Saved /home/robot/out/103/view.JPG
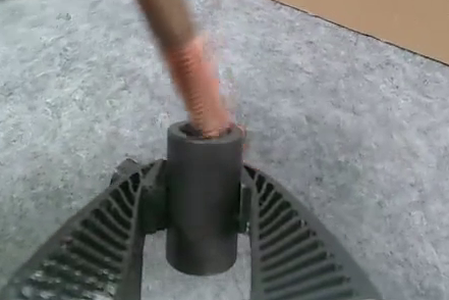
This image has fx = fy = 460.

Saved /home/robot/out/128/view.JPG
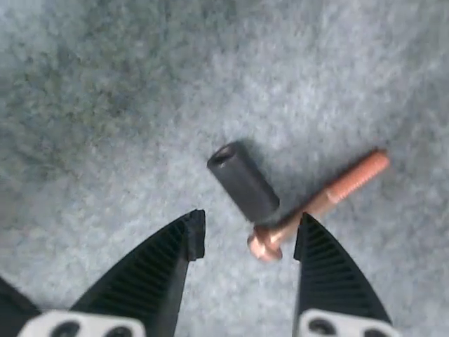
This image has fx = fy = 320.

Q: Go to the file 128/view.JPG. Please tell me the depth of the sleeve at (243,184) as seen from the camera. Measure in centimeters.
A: Around 13.8 centimetres.
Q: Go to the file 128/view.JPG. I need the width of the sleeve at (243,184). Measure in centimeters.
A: Best guess: 1.8 centimetres.
